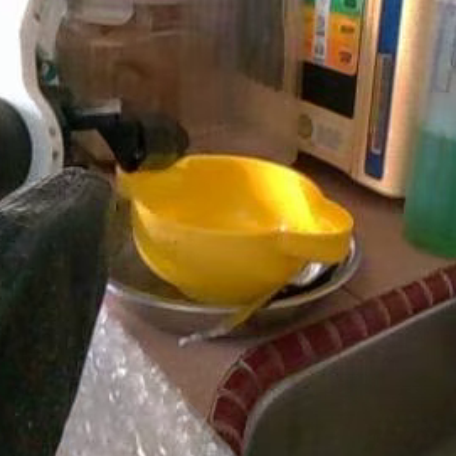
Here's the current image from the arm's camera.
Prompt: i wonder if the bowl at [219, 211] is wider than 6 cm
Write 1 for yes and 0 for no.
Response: 1

